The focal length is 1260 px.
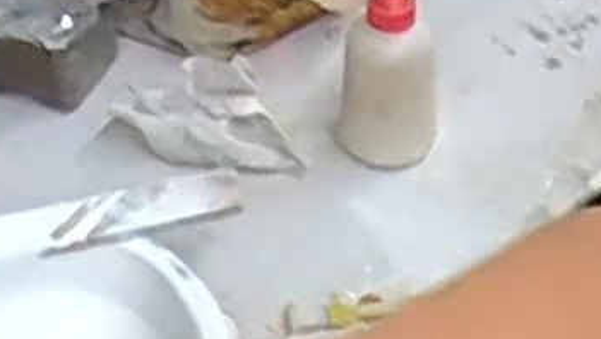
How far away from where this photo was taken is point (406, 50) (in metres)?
0.745

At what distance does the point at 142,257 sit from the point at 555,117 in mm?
319

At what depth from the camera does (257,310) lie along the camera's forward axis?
74.6 centimetres

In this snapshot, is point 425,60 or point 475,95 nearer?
point 425,60

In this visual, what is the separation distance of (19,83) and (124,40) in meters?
0.094

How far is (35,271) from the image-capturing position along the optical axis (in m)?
0.663

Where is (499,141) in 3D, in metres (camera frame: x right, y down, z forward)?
(0.131, -0.019, 0.832)

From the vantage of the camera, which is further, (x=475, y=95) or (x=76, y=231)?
(x=475, y=95)

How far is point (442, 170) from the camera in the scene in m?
0.815

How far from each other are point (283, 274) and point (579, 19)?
31.5 centimetres

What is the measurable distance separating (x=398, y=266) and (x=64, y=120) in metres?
0.259

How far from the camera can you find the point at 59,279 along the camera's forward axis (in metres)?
0.666

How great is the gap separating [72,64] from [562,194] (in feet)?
1.097

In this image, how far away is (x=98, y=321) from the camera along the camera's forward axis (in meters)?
0.675

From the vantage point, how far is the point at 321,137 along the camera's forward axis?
2.722ft

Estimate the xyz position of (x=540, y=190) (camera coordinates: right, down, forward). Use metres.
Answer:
(0.151, 0.013, 0.791)

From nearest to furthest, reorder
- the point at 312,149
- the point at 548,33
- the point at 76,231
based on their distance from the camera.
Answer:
1. the point at 76,231
2. the point at 312,149
3. the point at 548,33

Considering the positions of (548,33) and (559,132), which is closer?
(559,132)

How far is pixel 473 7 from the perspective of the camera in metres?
0.922

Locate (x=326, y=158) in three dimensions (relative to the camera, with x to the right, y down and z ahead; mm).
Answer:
(17, -7, 821)

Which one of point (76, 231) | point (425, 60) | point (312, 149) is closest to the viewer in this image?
point (76, 231)

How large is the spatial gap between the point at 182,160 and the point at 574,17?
12.34 inches

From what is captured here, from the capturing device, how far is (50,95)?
0.849 m
